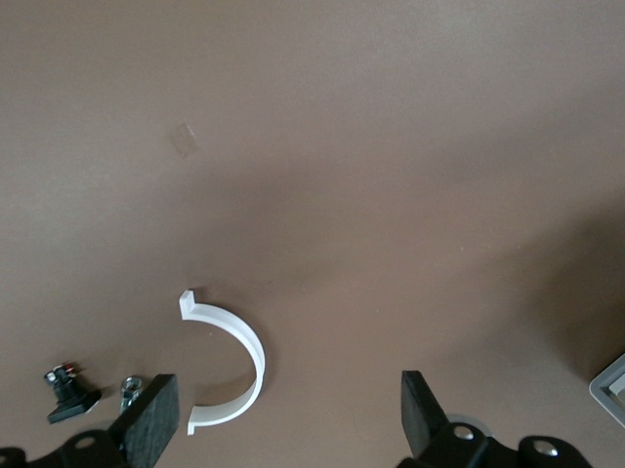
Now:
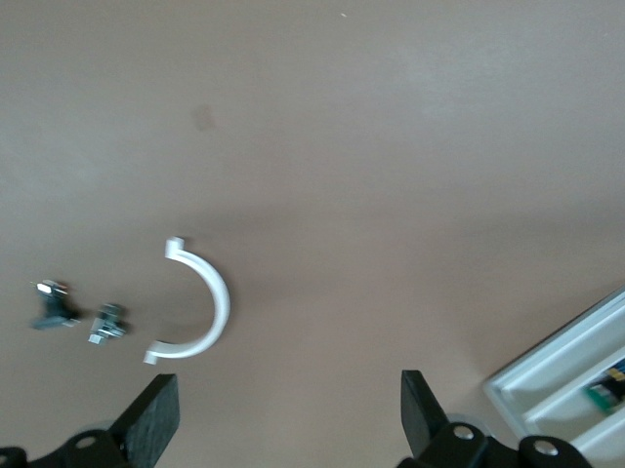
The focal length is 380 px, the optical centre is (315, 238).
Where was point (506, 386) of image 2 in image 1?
[618, 386]
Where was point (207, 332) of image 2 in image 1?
[248, 387]
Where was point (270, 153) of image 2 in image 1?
[278, 167]
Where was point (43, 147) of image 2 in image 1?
[2, 218]
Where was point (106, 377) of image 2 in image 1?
hidden
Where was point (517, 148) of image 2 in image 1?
[601, 92]
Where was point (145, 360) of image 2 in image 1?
[186, 427]
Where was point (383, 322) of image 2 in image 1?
[453, 338]
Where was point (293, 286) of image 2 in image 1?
[337, 318]
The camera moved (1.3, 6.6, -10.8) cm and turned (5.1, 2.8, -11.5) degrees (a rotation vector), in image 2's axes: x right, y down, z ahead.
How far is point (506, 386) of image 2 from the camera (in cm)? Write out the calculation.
Match in image 1: (618, 386)
Lens distortion: small
Corrected for the turn = (618, 386) rotated by (-5.1, -2.8, 11.5) degrees = (563, 477)
Shift in y = 477 − 386 = 91 px
Pixels from centre = 477 − 238 = 239 px
Depth = (focal length × move down − pixels from centre × move ahead) / shift = (380 × 6.6 − 239 × (-10.8)) / 91 = (2508 − (-2581.2)) / 91 = 5089.2 / 91 = 55.9 cm
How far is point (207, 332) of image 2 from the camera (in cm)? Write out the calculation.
Match in image 1: (248, 387)
Lens distortion: small
Corrected for the turn = (248, 387) rotated by (-5.1, -2.8, 11.5) degrees = (192, 410)
Shift in y = 410 − 332 = 78 px
Pixels from centre = 410 − 238 = 172 px
Depth = (focal length × move down − pixels from centre × move ahead) / shift = (380 × 6.6 − 172 × (-10.8)) / 78 = (2508 − (-1857.6)) / 78 = 4365.6 / 78 = 56.0 cm
